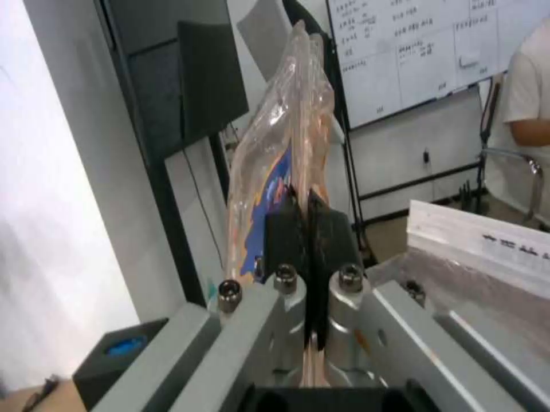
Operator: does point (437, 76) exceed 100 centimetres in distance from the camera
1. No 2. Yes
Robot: 2.
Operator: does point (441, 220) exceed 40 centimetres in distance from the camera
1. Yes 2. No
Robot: 2.
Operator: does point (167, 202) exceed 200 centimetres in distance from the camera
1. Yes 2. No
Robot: 2.
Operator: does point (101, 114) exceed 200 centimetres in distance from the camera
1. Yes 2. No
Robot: 2.
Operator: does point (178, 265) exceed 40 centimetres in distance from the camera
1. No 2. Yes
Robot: 2.
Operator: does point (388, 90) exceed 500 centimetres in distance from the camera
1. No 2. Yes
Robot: 1.
